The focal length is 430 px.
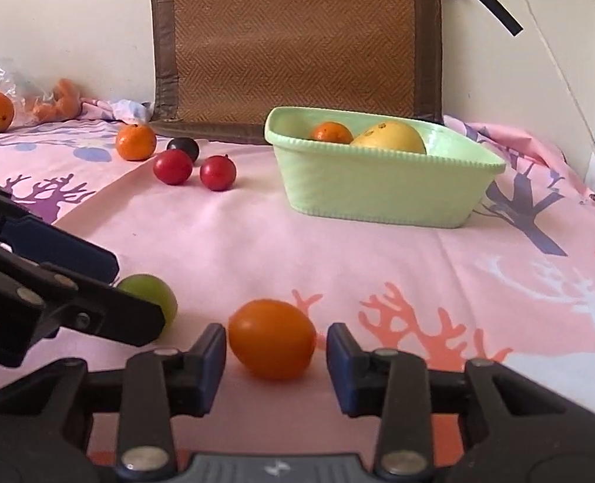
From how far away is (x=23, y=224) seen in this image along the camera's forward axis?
158 mm

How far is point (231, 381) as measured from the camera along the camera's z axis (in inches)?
6.18

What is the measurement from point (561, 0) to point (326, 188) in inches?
19.03

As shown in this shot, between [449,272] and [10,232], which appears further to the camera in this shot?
[449,272]

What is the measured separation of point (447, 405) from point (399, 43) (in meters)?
0.507

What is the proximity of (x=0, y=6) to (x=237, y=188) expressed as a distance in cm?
65.2

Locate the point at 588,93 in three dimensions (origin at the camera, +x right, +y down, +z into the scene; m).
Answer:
(0.421, -0.207, 0.501)

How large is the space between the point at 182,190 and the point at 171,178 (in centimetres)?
1.7

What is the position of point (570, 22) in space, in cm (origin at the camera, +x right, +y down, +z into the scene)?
(38.4, -29.8, 46.5)

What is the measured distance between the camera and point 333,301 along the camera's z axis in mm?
213

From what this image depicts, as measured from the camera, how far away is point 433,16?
1.577ft

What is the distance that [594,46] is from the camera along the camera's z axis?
18.53 inches

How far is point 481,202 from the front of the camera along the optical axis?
36.3 centimetres

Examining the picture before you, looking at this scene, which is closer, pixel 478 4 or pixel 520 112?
pixel 478 4

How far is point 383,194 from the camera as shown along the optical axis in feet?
0.944

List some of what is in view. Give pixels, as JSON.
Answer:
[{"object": "green fruit", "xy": [149, 294]}]

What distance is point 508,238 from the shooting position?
300 millimetres

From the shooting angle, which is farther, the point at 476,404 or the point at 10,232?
the point at 10,232
